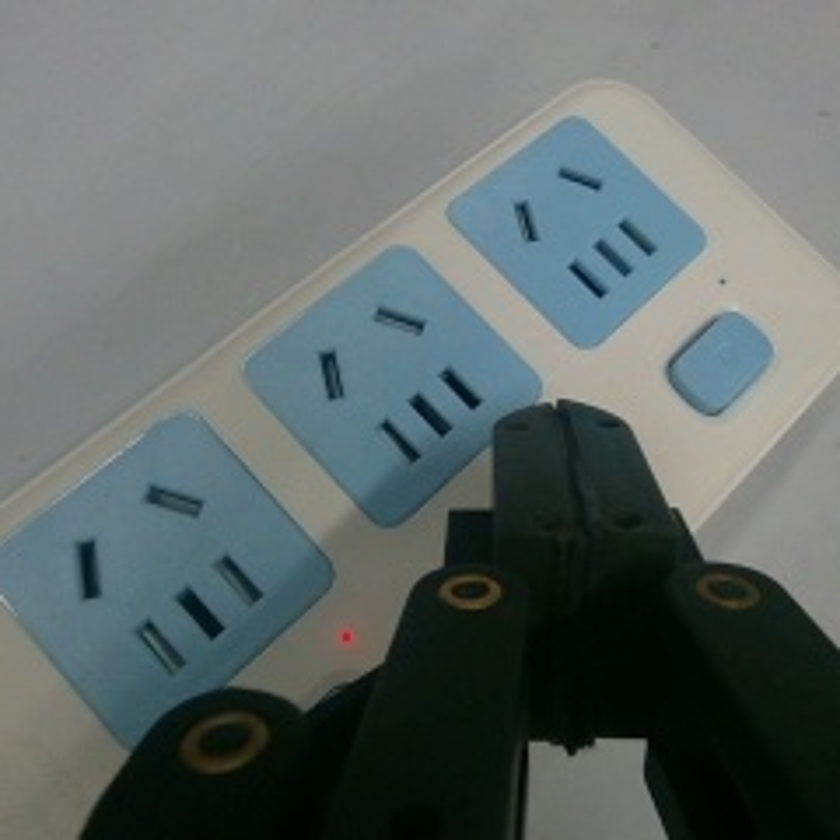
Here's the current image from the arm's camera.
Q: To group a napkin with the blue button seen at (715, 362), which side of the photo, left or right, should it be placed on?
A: right
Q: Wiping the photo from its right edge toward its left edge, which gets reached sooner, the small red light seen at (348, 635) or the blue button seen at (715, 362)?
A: the blue button
